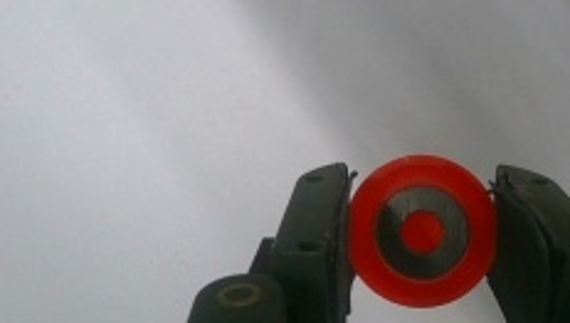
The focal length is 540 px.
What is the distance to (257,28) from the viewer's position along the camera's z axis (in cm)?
21.3

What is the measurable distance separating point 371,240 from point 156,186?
134 mm

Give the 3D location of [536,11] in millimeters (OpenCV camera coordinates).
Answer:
(95, -58, 194)

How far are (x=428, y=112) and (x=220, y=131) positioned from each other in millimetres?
78

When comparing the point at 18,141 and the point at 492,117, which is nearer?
the point at 492,117

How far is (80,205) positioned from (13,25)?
0.249 feet

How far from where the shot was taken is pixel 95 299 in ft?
0.674

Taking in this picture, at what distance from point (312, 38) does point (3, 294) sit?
14.7cm

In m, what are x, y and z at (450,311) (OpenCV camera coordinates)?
(0.059, 0.054, 0.181)

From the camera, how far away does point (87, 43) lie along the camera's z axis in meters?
0.224

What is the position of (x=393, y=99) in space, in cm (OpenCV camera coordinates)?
(4.1, -2.3, 19.9)

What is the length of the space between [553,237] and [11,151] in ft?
0.670

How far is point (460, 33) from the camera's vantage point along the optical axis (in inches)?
7.80

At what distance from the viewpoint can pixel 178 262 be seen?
0.664 ft

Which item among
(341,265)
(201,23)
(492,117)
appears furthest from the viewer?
(201,23)

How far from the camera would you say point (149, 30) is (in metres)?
0.220

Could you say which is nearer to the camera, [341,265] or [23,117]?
[341,265]

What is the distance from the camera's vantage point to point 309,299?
2.97 inches

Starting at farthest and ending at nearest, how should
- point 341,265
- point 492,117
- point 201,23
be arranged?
point 201,23 → point 492,117 → point 341,265

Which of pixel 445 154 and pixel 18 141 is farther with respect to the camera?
pixel 18 141

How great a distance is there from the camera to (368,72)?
0.202m

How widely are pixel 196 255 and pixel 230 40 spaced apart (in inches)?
3.22

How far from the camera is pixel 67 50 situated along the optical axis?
0.736 ft
